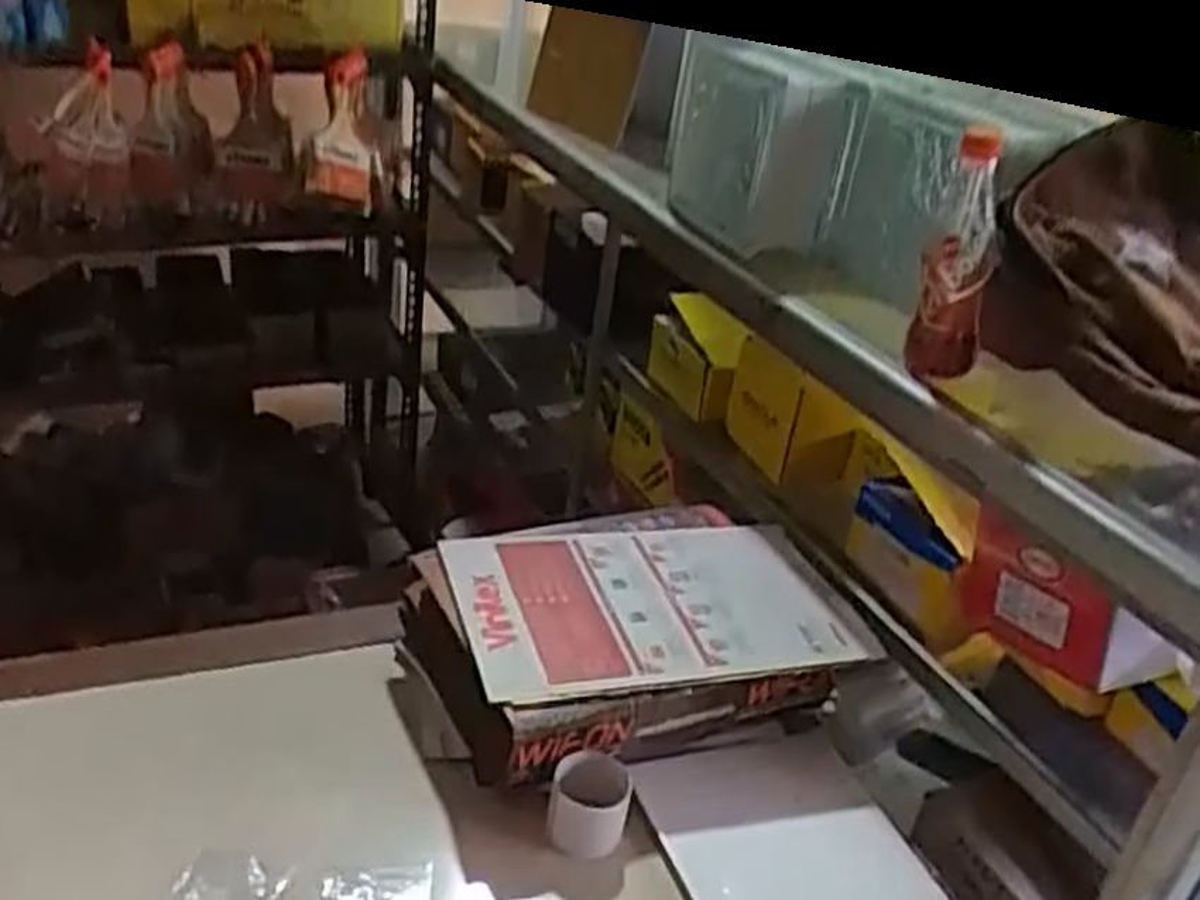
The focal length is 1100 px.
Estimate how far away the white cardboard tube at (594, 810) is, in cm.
85.3
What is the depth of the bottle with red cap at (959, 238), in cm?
87.9
